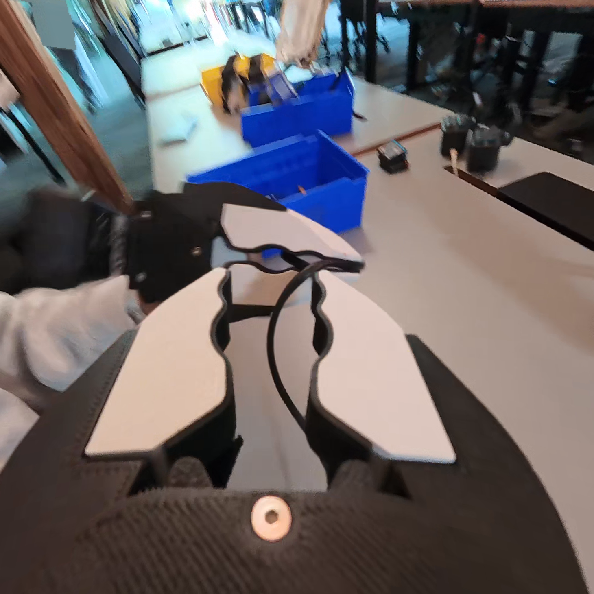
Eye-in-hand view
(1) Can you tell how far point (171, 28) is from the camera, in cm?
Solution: 354.3 centimeters
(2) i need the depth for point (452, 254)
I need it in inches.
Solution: 19.8 inches
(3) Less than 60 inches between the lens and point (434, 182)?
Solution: Yep
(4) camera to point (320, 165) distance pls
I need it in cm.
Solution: 68.4 centimeters
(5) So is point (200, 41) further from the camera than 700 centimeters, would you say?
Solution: Nope
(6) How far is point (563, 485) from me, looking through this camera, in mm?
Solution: 296 millimeters
